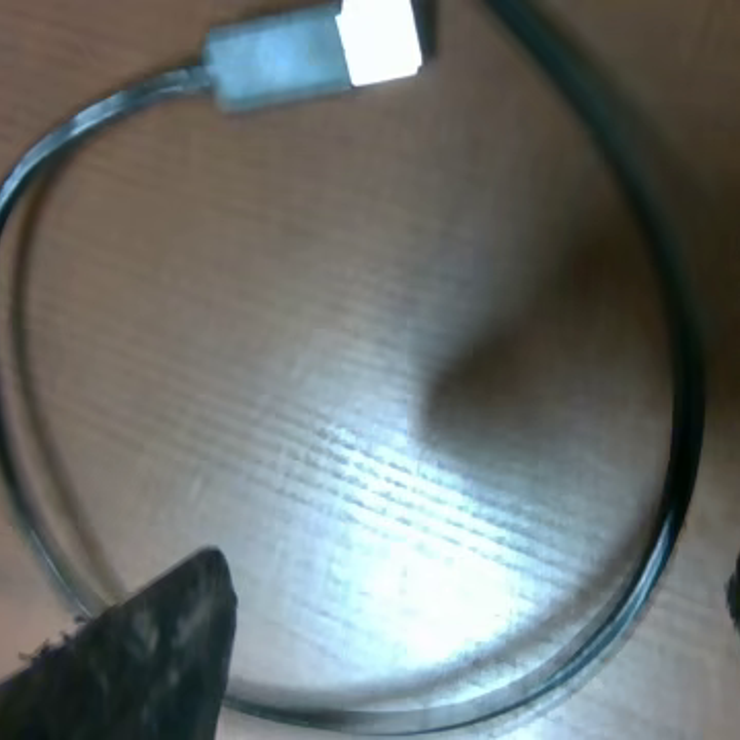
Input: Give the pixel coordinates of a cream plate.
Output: I can't find the cream plate in this picture.
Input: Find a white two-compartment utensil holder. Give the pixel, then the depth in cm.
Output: This photo doesn't show any white two-compartment utensil holder.
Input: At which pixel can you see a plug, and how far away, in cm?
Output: (x=319, y=50), 12.3 centimetres
